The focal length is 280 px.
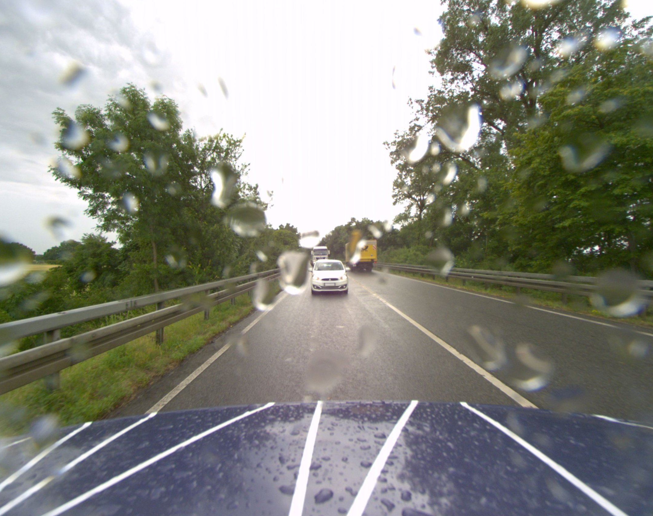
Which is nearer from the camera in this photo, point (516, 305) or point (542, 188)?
point (516, 305)

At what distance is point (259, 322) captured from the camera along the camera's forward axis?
7.30m

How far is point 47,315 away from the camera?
12.1m

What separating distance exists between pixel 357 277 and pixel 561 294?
1520cm

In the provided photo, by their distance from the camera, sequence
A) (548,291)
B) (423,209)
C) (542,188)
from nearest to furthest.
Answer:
1. (548,291)
2. (542,188)
3. (423,209)

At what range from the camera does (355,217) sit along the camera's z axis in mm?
64077

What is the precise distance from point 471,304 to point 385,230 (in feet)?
152

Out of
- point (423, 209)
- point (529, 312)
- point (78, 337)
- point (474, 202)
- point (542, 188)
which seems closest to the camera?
point (78, 337)

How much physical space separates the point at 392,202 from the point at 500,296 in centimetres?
3920

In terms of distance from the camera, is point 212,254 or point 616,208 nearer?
point 616,208

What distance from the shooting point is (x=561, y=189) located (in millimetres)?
10300

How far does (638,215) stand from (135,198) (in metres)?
16.6

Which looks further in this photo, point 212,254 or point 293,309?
point 212,254

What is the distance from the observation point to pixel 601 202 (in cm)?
945

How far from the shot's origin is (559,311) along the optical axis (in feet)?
26.2

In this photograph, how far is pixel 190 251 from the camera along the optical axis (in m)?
14.3

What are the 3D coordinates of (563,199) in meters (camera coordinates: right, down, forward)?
(9.34, -2.28, 11.17)

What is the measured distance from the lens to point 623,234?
8.74 meters

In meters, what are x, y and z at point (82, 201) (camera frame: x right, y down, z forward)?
(-8.62, -1.97, 9.72)

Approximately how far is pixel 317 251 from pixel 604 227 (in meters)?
38.6

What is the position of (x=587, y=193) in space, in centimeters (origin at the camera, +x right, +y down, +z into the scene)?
(852, -210, 927)

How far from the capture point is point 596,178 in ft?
32.1

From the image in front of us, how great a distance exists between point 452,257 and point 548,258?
8.49 meters
